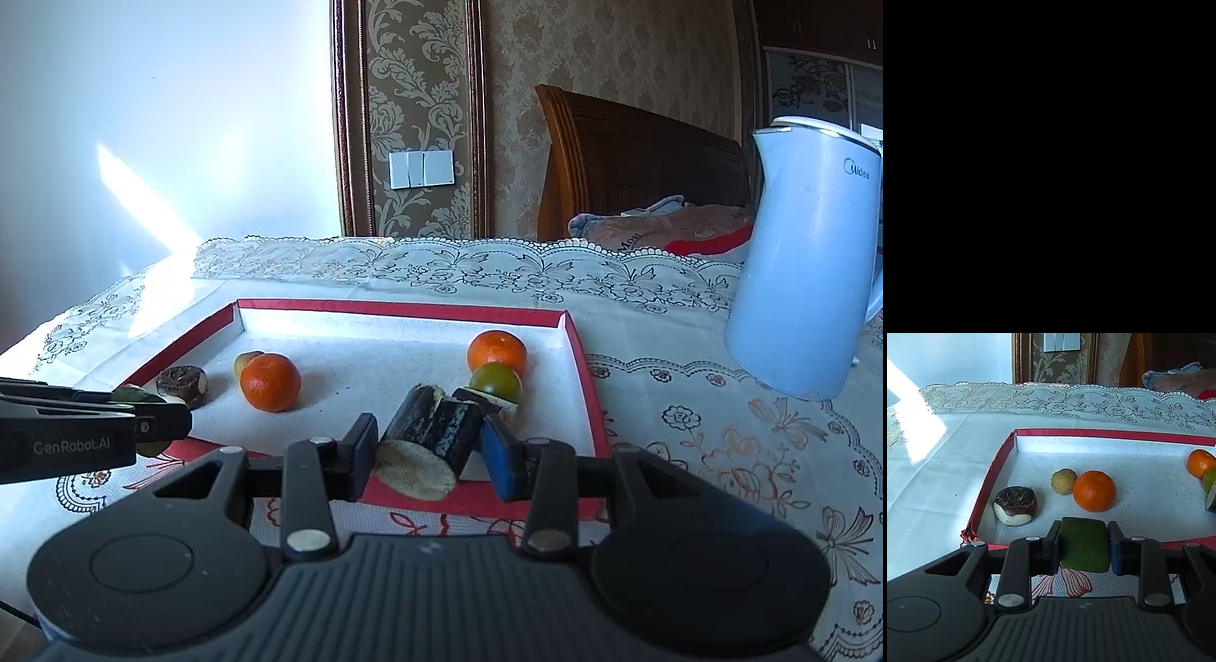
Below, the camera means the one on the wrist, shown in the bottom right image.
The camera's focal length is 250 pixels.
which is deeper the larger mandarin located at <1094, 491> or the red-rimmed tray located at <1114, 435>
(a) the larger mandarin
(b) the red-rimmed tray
(b) the red-rimmed tray

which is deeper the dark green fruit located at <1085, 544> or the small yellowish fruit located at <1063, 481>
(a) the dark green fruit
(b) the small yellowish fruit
(b) the small yellowish fruit

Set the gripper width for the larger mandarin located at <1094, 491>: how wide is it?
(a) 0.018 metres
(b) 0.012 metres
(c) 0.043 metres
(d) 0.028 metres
(c) 0.043 metres

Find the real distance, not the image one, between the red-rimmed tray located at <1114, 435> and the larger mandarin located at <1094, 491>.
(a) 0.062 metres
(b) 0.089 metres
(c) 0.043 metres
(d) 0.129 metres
(d) 0.129 metres

